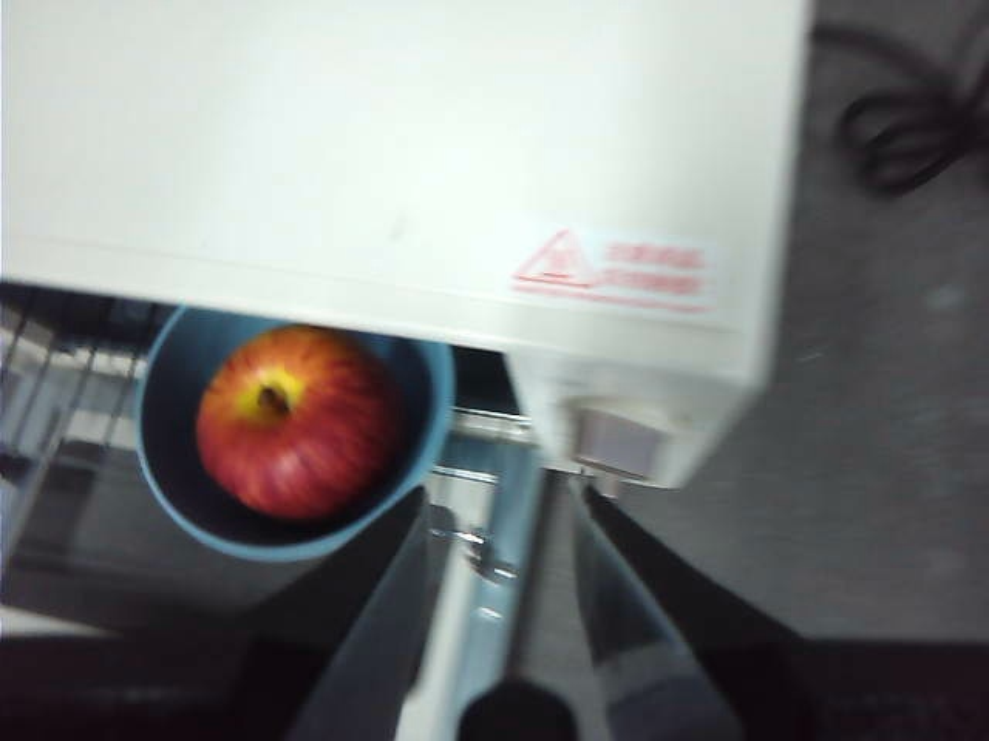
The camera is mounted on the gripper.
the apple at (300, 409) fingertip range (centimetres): 13.5
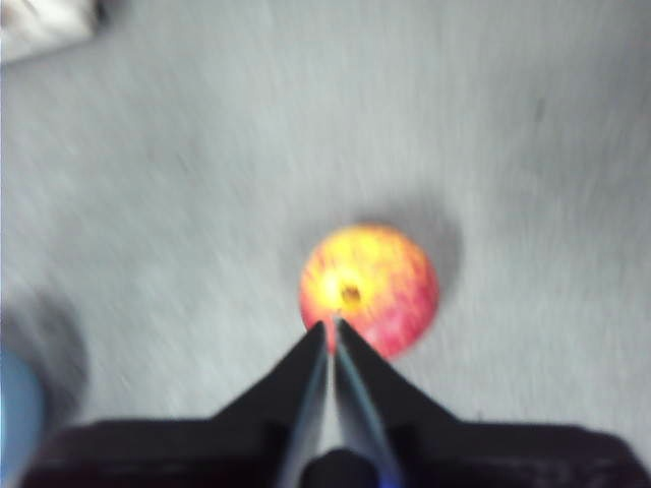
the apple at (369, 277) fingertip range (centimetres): 10.3
